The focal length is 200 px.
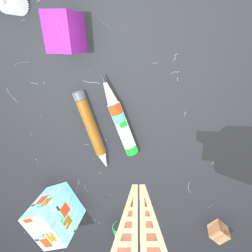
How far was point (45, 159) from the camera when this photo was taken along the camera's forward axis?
0.353 meters

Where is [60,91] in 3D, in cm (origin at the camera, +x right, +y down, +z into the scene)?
(-9.5, -5.0, 29.2)

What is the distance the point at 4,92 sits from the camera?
315 millimetres

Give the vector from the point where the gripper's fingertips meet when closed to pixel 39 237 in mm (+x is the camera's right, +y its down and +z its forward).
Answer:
(-146, 129, 179)

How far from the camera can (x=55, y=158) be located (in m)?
0.347

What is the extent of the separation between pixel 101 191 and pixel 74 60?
0.224 metres

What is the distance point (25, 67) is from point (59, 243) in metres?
0.271

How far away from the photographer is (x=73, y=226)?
342mm

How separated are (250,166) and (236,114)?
85 mm

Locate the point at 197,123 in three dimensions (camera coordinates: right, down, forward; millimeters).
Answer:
(98, -4, 262)

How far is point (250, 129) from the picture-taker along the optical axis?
24.8 centimetres

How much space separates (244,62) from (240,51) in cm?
1.4

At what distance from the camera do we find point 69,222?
0.338 metres

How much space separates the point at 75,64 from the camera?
270 millimetres

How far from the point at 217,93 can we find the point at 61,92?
21.6cm

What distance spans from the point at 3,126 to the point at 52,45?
19.5 cm

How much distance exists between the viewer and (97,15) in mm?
238

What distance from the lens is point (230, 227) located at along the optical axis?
1.053 ft

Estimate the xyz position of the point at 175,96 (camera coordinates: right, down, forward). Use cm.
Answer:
(6.5, -3.9, 25.5)
